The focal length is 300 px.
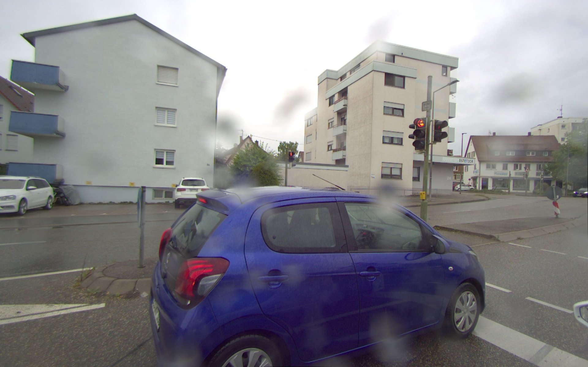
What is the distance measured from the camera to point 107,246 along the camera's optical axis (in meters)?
18.7

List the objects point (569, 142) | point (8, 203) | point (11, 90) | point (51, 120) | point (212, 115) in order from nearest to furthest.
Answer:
point (8, 203), point (51, 120), point (212, 115), point (11, 90), point (569, 142)

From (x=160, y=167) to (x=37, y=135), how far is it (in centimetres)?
666

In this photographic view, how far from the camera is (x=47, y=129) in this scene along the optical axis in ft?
54.5

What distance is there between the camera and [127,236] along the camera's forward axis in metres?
18.9

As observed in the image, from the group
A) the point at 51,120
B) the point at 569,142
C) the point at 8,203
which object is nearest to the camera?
the point at 8,203

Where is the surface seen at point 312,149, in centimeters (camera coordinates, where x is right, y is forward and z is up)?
(261, 4799, 555)

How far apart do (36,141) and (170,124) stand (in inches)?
286

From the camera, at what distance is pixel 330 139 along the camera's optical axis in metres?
37.7

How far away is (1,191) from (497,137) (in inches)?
3318

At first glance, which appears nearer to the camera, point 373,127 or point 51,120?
point 51,120

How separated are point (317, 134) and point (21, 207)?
110 feet

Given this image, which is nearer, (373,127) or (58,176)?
(58,176)

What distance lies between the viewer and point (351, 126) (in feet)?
107

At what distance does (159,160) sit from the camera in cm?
2251

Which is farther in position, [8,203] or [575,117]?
[575,117]

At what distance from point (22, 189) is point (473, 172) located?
7742 centimetres

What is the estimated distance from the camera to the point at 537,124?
7456 centimetres

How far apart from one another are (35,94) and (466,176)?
69.8 metres

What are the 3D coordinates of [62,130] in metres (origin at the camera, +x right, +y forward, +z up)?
(-13.79, 17.80, 3.13)

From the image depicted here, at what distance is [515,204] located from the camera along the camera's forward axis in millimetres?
13521

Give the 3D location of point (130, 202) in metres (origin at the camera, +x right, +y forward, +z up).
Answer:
(-10.52, 19.15, -1.02)

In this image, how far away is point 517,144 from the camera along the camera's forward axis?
224 feet
